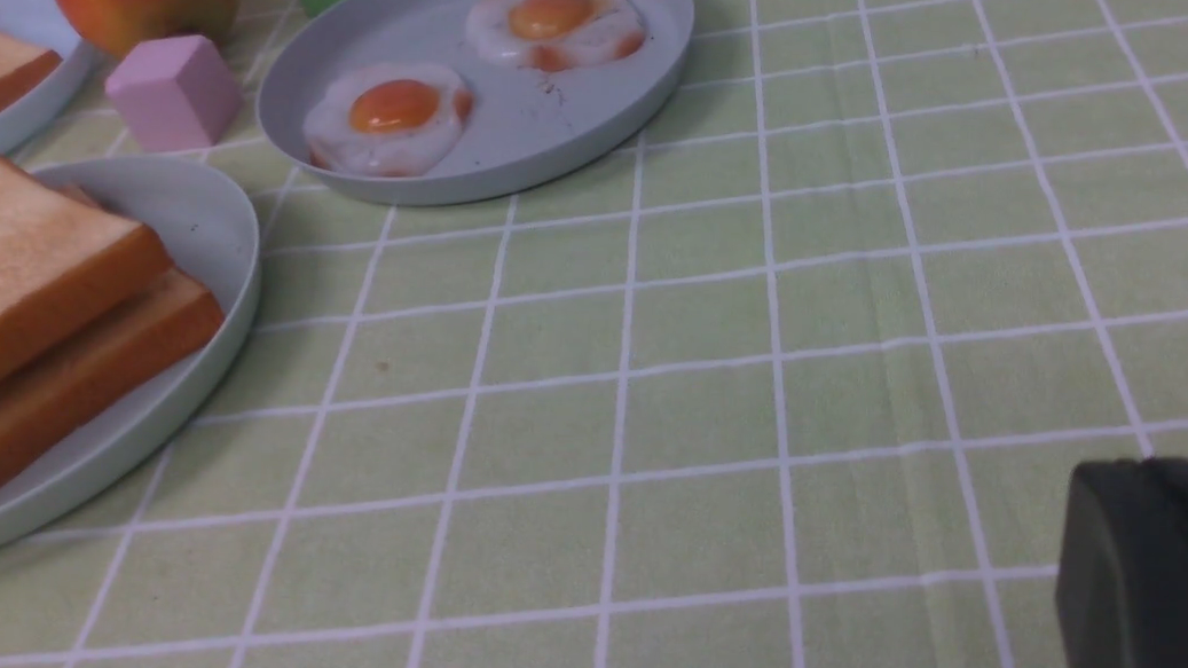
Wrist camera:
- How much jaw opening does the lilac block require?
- 4.7 centimeters
